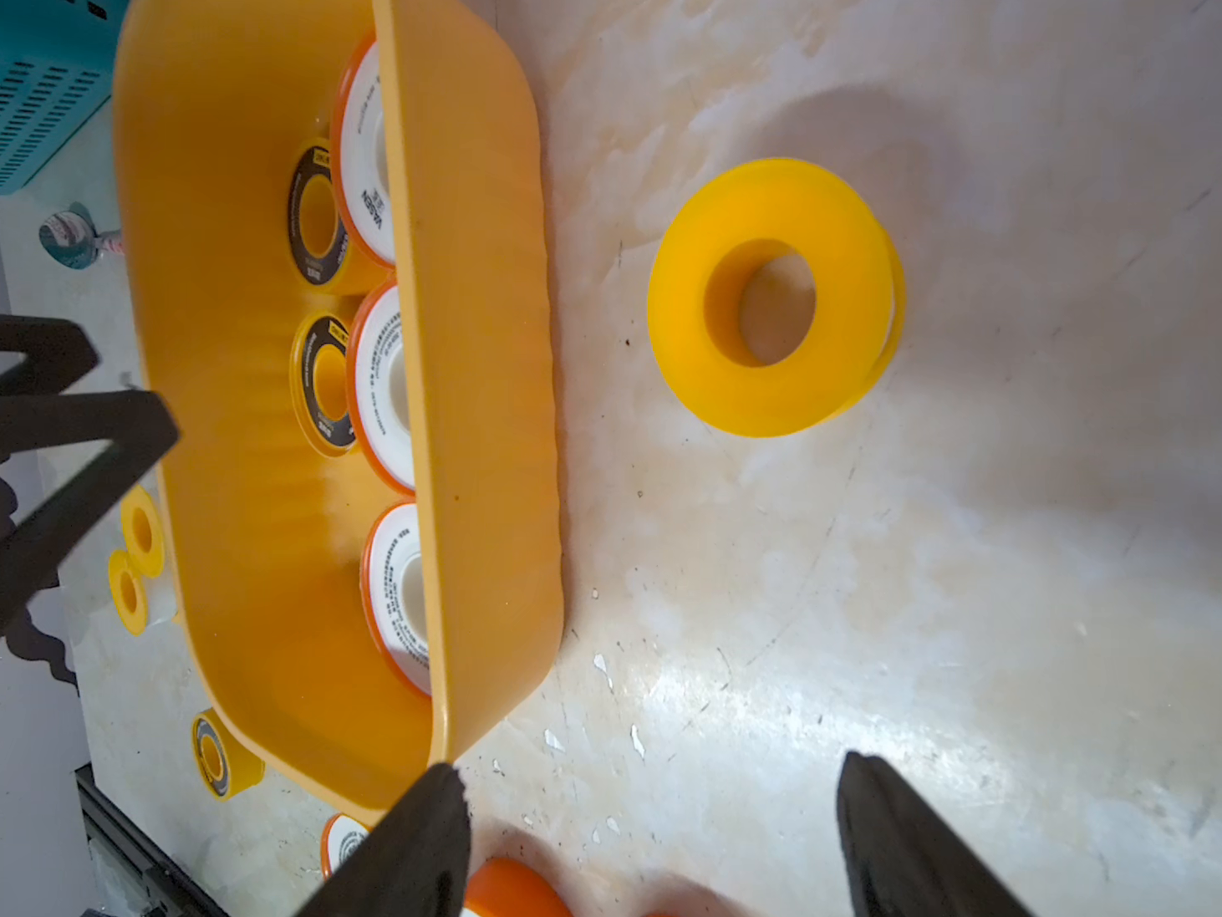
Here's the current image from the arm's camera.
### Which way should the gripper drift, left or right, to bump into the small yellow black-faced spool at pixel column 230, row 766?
left

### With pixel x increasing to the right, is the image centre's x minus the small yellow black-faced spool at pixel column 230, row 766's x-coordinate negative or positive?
positive

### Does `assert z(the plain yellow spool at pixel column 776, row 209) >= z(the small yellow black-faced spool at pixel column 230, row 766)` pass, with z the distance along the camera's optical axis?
no

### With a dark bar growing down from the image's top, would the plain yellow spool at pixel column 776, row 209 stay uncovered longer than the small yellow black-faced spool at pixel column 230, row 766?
no

